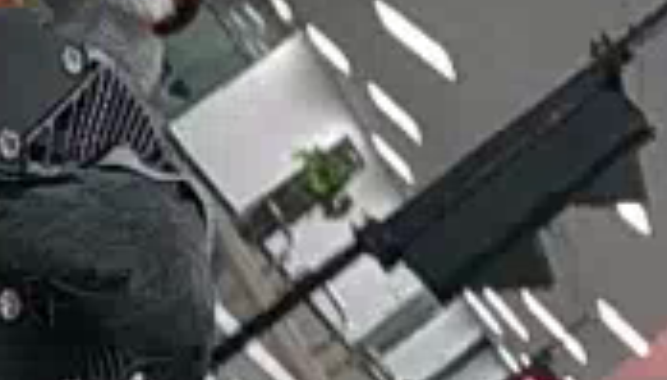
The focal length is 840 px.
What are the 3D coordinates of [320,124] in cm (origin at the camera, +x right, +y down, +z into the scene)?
(-12.0, -73.5, 959.1)

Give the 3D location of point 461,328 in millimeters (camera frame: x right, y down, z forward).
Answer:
(1695, 1807, 10723)

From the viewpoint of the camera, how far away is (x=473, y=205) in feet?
6.75

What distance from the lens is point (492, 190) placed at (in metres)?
2.06

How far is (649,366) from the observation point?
2282 mm

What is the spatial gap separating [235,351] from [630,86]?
9.284ft

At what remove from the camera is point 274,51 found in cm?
953.7

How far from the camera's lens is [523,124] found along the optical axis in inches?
82.65

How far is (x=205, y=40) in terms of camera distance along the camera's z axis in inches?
372.90

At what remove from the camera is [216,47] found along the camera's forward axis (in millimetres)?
9499

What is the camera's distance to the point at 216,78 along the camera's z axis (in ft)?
31.35

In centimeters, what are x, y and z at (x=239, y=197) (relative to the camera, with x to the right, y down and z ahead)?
(-102.2, 9.4, 959.2)

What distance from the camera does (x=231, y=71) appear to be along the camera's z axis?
953.5 centimetres
